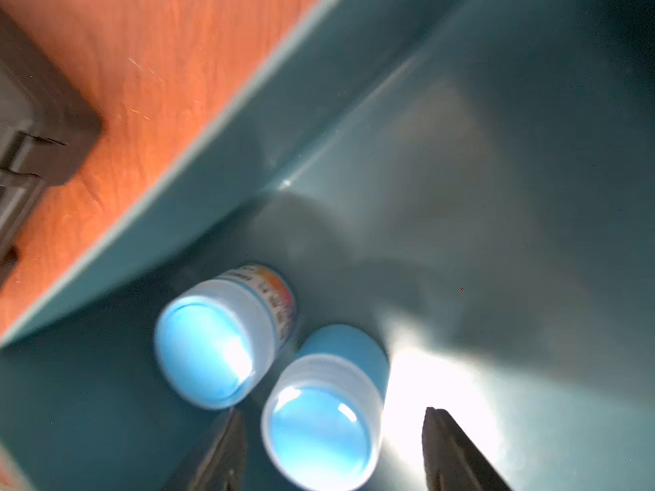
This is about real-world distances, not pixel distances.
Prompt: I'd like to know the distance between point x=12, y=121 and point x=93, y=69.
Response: 6.9 centimeters

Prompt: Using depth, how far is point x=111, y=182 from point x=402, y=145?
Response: 26.3 centimeters

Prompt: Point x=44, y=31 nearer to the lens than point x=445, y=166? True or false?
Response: false

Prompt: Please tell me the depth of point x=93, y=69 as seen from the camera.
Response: 27.0 centimeters

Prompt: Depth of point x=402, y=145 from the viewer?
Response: 12.7 centimeters

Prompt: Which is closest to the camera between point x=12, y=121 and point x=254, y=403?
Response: point x=254, y=403

